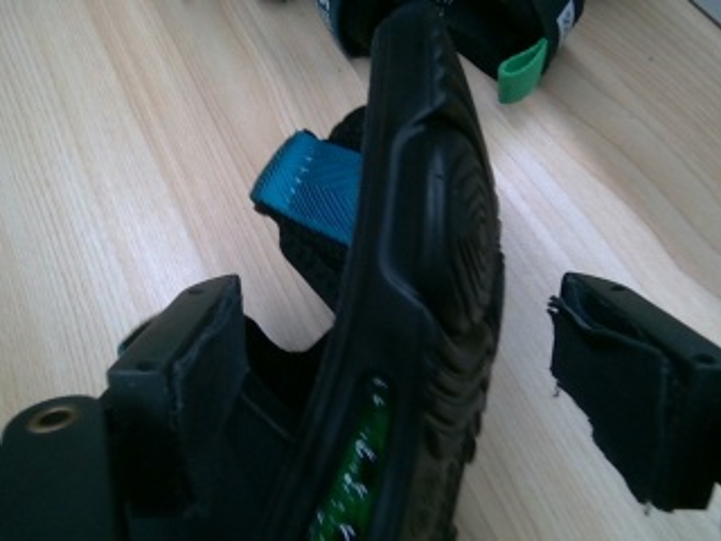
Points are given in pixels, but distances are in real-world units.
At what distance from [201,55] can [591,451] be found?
0.210 m

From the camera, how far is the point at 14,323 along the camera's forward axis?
172 mm

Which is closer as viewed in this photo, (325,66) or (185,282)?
(185,282)

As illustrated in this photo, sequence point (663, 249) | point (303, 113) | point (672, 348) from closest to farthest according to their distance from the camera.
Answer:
point (672, 348) → point (663, 249) → point (303, 113)

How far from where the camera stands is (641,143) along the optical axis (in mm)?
183

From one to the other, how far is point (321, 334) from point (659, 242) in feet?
0.398

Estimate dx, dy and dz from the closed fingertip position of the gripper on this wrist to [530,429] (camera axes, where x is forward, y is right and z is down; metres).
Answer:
(0.039, 0.044, 0.043)

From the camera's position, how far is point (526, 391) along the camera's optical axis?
15.5 centimetres

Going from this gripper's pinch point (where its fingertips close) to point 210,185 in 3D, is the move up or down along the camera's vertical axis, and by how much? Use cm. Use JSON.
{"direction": "up", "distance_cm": 3.9}

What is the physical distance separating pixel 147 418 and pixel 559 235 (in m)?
0.149

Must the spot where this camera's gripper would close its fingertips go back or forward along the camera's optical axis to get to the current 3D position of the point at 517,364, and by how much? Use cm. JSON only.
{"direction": "forward", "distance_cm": 4.6}

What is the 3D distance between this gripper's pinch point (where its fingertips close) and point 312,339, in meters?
0.060

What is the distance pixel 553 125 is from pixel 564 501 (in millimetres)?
132

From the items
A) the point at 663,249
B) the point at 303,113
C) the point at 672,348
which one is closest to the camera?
the point at 672,348

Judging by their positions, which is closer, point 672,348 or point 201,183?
point 672,348

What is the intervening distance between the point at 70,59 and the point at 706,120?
0.260 m

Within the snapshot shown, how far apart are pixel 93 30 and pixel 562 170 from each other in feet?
0.682

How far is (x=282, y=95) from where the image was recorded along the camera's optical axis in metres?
0.198

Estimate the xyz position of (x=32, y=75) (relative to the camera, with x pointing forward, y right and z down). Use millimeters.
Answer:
(209, -141, -84)

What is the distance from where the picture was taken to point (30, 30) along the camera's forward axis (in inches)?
8.57

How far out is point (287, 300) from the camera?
16.9 centimetres

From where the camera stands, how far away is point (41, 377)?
0.165 m

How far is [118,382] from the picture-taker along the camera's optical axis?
0.208 feet

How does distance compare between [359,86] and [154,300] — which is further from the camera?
[359,86]

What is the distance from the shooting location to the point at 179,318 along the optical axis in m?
0.079

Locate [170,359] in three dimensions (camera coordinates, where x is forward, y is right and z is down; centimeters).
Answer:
(6.7, -2.6, 1.2)

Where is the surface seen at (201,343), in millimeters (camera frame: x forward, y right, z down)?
(74, -24, 11)
